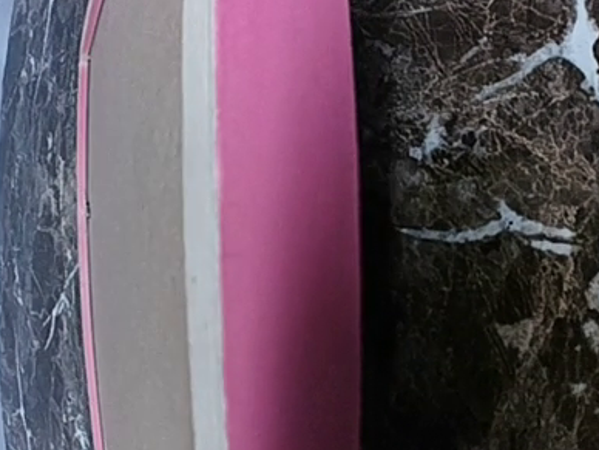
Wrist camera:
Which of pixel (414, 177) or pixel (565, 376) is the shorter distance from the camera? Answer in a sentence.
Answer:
Pixel (565, 376) is in front.
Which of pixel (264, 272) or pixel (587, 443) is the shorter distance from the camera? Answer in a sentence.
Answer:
Pixel (264, 272) is in front.
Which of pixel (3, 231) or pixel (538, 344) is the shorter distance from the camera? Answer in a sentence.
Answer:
Pixel (538, 344) is in front.
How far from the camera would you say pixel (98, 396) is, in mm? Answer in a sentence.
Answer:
The depth is 355 mm.
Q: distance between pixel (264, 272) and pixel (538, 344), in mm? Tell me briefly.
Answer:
Straight line: 138 mm.
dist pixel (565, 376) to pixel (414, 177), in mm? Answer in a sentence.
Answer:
It's about 94 mm.
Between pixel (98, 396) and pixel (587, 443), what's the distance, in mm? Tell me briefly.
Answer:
Just about 324 mm.
